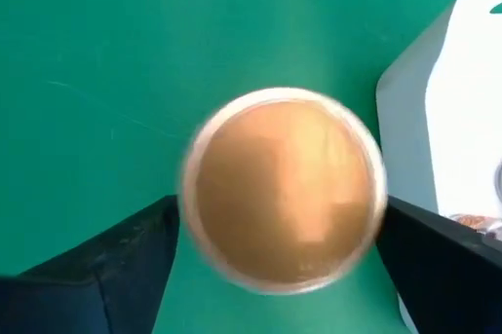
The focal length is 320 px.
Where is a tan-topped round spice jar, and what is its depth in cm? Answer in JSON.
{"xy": [283, 187], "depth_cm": 8.5}
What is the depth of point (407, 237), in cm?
8.1
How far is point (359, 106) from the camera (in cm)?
20.5
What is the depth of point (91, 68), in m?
0.196
